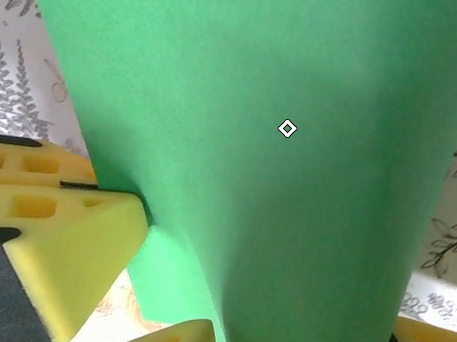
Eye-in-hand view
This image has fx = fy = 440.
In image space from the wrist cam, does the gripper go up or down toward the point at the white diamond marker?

up

